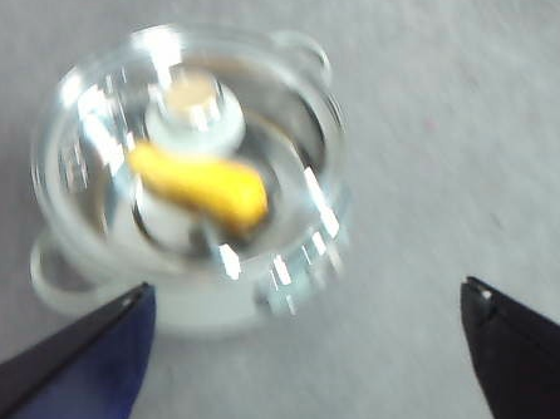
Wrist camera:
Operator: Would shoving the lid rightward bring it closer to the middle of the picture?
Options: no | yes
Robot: yes
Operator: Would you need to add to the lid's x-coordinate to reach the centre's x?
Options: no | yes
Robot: yes
